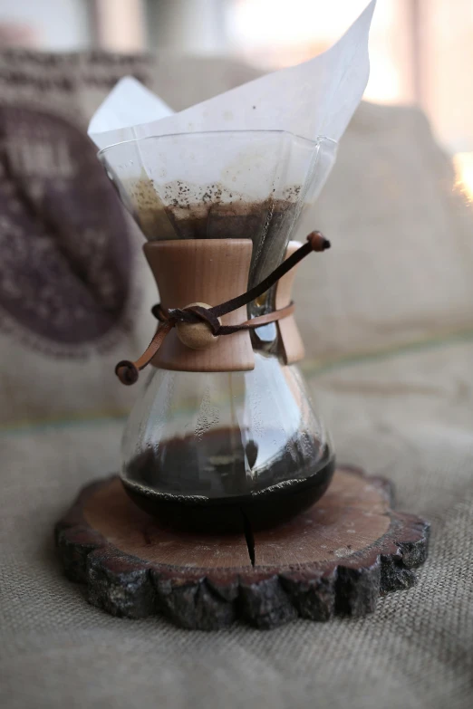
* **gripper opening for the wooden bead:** 2.3 centimeters
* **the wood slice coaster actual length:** 18.5 centimeters
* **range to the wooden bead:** 49.8 centimeters
